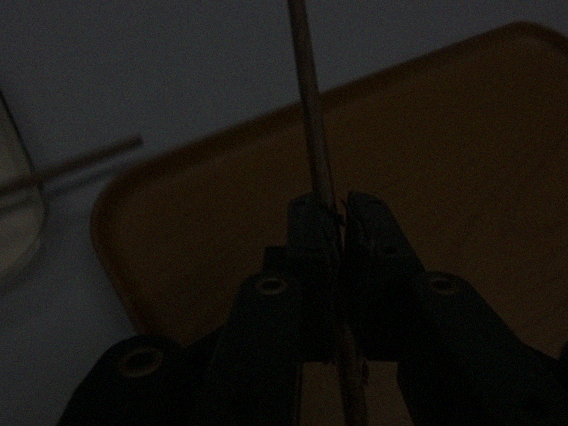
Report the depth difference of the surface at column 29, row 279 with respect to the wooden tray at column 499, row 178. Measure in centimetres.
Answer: -6.3 centimetres
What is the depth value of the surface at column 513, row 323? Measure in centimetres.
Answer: 16.8 centimetres
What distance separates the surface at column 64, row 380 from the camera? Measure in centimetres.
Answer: 13.9 centimetres
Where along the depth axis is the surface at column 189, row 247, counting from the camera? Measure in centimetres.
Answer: 16.8 centimetres
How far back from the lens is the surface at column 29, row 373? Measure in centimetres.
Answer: 13.8 centimetres
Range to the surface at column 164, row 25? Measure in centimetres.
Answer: 26.1 centimetres
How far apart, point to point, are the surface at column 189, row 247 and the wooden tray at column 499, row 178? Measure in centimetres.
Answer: 17.8 centimetres
